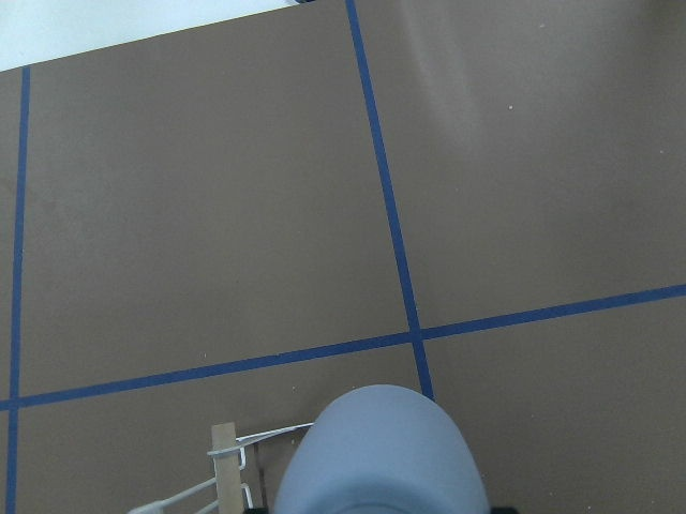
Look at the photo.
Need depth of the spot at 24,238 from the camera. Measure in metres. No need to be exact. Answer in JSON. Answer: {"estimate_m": 0.54}
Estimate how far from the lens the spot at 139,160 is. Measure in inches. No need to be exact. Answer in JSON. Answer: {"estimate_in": 22}
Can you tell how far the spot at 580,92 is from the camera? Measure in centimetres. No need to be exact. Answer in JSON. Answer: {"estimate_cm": 50}
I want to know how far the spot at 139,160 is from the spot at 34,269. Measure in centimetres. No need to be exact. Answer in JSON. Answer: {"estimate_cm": 16}
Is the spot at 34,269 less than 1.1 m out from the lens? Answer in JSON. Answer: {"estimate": true}
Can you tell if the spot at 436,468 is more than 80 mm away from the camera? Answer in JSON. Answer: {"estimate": true}
